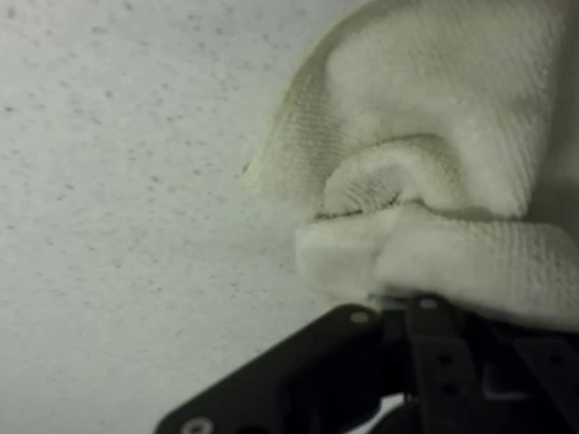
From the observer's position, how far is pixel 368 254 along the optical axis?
16.2 cm

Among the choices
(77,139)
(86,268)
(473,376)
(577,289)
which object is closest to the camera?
(473,376)

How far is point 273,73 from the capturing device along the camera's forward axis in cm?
15.7

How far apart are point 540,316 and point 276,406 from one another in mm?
68

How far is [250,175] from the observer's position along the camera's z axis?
0.180 m

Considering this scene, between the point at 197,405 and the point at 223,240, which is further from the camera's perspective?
the point at 223,240

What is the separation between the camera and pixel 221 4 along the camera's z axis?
0.146 metres

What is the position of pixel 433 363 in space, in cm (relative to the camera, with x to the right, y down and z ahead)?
(2.8, 2.8, 9.4)

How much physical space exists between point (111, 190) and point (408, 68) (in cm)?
12.6

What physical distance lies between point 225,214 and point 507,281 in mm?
114

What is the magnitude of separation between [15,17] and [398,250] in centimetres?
13.6

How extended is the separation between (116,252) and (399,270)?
136mm

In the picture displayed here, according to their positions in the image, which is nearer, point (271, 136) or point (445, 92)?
point (445, 92)

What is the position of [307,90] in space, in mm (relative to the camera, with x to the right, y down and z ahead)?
(6, -39, 154)

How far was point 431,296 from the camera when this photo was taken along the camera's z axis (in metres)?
0.131

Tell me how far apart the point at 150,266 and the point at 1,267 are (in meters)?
0.076

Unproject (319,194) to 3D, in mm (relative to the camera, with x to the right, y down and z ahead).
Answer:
(11, -8, 173)

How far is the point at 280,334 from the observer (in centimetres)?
25.2

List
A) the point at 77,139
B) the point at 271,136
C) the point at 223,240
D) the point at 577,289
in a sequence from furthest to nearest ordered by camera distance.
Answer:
the point at 223,240 → the point at 77,139 → the point at 271,136 → the point at 577,289

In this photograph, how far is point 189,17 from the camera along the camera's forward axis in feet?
0.492

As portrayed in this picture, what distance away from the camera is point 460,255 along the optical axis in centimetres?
13.2

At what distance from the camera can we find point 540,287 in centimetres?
11.8

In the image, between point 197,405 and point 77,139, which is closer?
point 197,405
